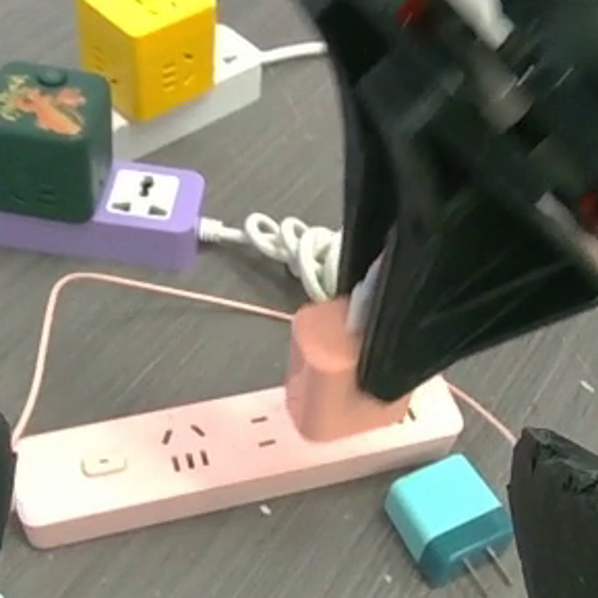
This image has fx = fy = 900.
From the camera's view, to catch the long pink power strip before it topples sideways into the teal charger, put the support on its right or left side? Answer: Right
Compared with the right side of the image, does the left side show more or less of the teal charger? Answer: Less
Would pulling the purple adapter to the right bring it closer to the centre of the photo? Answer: Yes
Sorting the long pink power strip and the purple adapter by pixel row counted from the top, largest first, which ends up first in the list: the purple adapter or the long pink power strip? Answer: The long pink power strip
